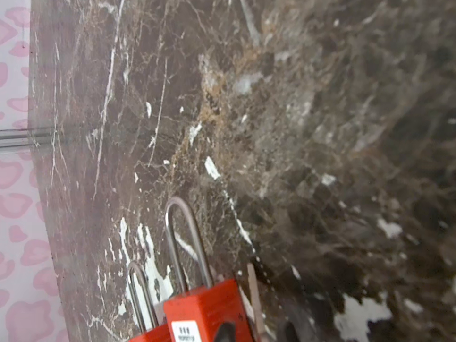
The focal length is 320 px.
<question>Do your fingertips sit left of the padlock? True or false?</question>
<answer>false</answer>
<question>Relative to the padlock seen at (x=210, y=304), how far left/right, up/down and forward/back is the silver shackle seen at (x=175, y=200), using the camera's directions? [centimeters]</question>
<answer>1.9 left; 3.6 up; 2.3 forward</answer>
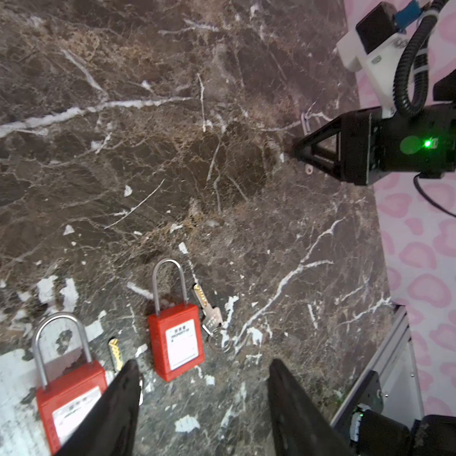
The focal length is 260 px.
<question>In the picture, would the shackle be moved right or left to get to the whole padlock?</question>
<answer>right</answer>
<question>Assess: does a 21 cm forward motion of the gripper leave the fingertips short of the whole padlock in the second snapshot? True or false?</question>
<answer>false</answer>
